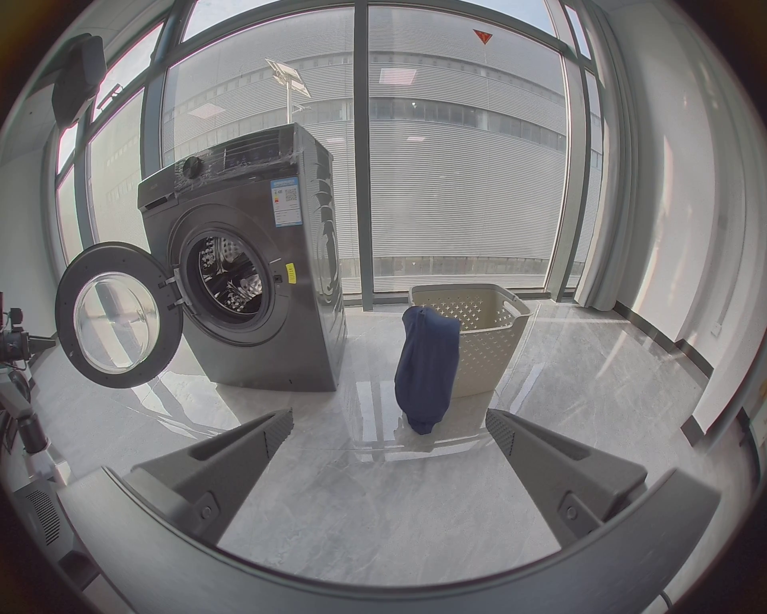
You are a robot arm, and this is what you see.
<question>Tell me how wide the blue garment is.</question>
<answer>15.9 cm.</answer>
